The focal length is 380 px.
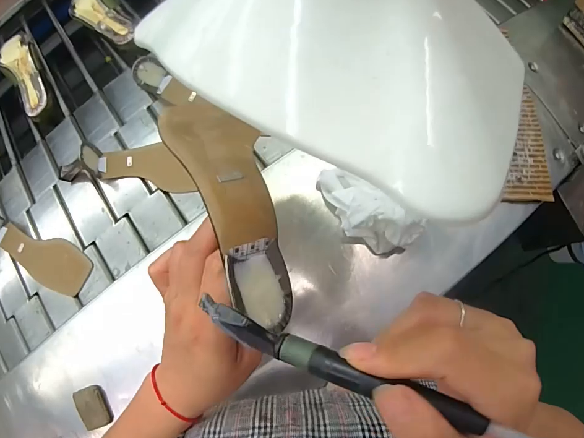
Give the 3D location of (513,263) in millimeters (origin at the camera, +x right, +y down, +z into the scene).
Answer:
(481, 80, 719)

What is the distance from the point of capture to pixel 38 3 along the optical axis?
0.653 m

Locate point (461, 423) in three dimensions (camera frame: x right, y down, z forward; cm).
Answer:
(7.0, 7.8, 12.5)

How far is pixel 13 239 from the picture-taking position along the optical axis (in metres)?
0.487

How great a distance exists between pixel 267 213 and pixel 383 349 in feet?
0.366

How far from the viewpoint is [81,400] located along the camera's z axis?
0.391 meters

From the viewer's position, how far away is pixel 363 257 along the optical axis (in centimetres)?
43.0

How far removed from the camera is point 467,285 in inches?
30.89

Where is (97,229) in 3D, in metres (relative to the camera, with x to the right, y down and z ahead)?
(-0.278, 0.009, 0.496)

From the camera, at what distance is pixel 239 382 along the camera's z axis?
23.3cm

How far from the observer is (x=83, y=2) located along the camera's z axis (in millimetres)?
534

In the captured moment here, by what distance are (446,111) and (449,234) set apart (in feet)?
1.200

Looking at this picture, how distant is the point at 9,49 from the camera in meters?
0.514

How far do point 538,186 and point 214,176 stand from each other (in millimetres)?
437

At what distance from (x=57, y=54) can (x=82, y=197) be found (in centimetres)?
66.3

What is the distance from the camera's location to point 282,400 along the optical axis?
26.8 centimetres
